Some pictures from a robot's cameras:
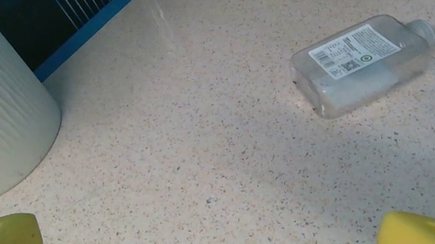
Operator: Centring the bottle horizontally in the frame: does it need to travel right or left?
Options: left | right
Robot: left
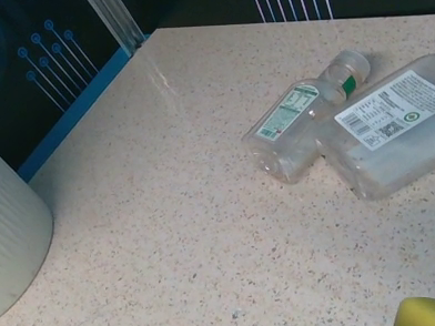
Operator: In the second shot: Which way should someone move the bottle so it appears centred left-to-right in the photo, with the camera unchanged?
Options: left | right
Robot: left
